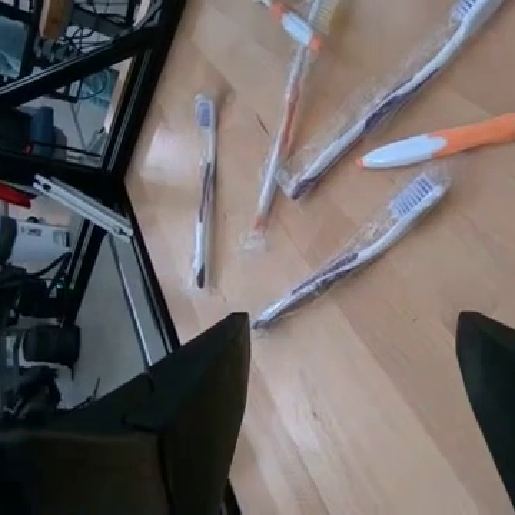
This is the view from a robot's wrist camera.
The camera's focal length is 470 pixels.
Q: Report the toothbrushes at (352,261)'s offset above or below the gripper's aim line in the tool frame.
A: Down 4.6 cm.
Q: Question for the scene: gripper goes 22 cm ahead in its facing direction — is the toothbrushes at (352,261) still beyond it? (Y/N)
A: N.
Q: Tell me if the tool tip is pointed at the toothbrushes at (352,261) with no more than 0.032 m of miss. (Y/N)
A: N.
